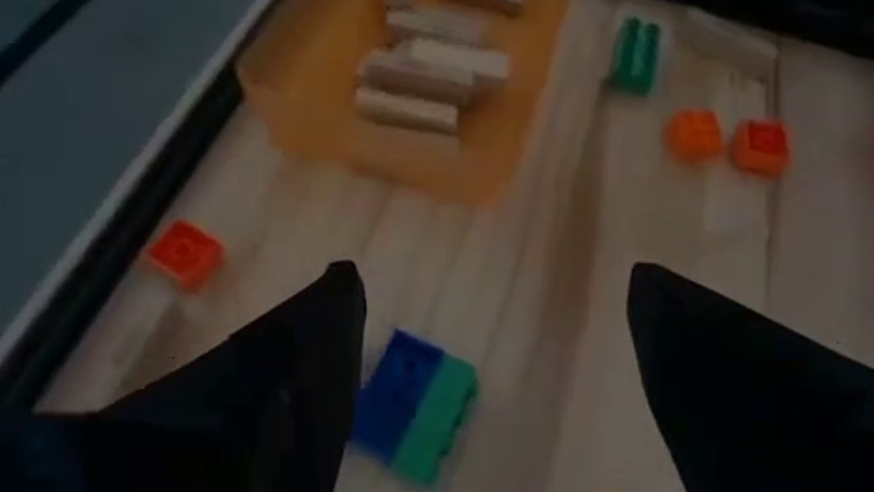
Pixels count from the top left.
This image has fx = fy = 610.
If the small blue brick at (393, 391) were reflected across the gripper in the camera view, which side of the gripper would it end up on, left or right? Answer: right
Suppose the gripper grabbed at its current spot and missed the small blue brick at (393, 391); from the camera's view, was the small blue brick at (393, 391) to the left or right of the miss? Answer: left
